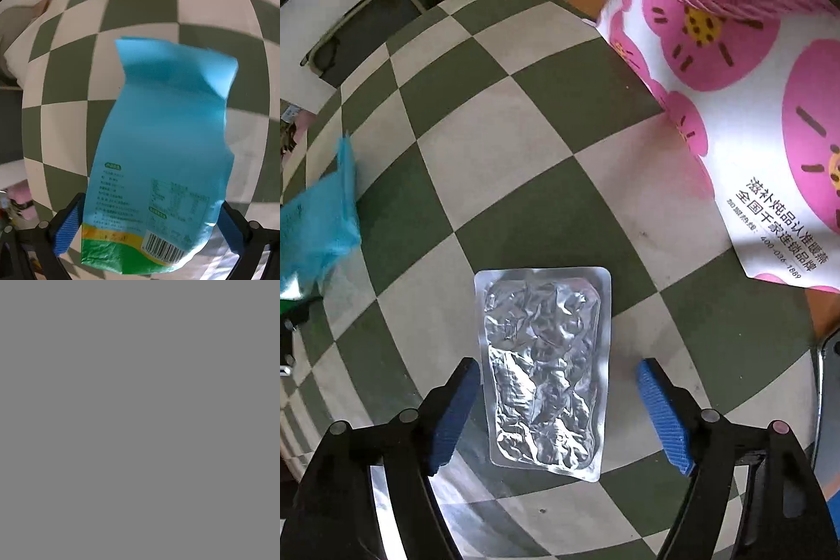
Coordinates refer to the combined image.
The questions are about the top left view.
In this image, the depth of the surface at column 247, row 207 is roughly 6 inches.
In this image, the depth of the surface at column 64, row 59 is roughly 8 inches.
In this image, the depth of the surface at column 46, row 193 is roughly 10 inches.
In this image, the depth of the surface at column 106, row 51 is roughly 7 inches.
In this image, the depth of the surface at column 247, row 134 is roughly 5 inches.
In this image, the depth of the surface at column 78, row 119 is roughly 8 inches.
